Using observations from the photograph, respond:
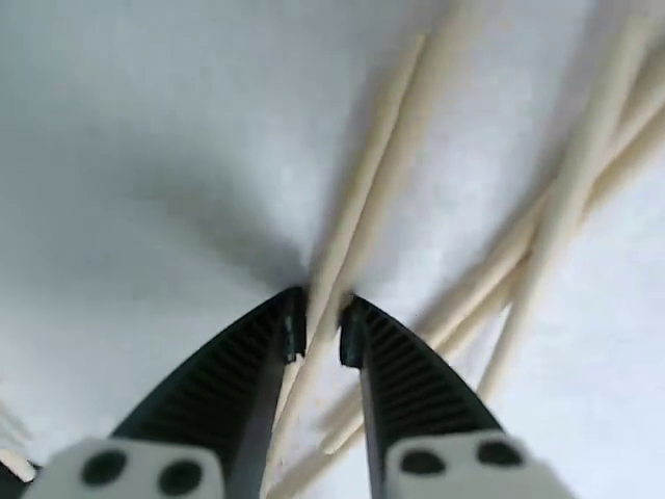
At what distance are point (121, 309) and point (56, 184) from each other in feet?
0.131

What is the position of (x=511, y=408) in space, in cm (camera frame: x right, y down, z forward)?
(5.6, 5.2, 15.6)

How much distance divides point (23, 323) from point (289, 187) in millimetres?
94

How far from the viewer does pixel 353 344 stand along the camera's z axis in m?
0.120

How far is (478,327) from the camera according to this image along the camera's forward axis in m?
0.134

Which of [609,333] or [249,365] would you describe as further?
[609,333]

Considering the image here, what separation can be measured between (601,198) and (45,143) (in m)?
0.129

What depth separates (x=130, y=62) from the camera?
0.319 ft

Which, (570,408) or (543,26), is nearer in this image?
(543,26)

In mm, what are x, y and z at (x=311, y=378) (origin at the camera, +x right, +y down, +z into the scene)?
(-10, 42, 154)

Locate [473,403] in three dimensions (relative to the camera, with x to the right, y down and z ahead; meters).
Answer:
(0.026, 0.030, 0.093)

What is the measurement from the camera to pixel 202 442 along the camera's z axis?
0.272 ft

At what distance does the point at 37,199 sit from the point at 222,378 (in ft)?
0.216

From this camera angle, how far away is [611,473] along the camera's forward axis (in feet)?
0.574

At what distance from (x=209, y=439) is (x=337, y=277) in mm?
56

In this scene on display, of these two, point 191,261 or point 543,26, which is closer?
point 543,26

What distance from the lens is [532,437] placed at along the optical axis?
0.538 feet

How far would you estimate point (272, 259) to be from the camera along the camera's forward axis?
0.126 metres

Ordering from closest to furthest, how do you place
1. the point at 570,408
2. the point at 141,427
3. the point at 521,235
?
the point at 141,427 → the point at 521,235 → the point at 570,408

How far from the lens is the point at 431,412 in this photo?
0.091 m

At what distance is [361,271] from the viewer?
0.127m

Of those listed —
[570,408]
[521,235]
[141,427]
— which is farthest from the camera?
[570,408]

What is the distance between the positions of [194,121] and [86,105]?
0.023 meters
